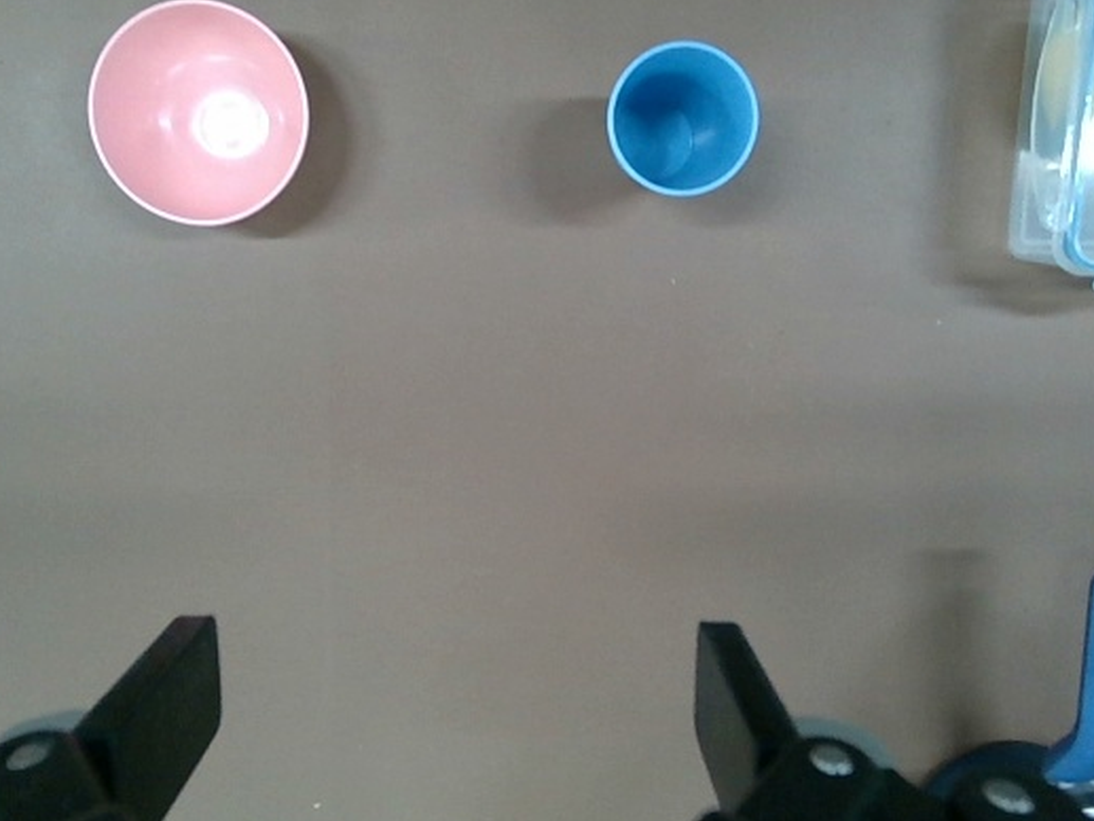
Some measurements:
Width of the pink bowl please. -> The physical width of the pink bowl comes out to 0.136 m.
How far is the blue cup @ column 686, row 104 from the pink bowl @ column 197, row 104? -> The vector from the blue cup @ column 686, row 104 to the pink bowl @ column 197, row 104 has a length of 0.319 m.
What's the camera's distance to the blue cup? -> The camera is separated from the blue cup by 0.519 m.
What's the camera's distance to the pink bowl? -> The z-distance from the camera to the pink bowl is 0.539 m.
